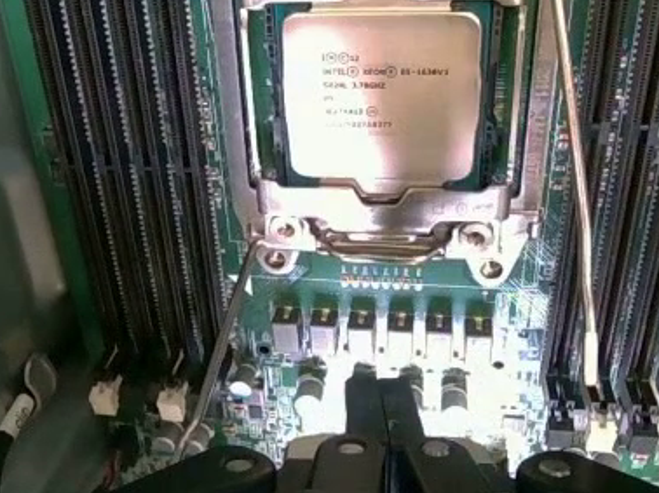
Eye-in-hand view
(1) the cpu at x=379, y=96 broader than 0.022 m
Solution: yep
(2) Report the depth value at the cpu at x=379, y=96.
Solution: From the viewpoint of this photo, the cpu at x=379, y=96 is 0.152 m away.
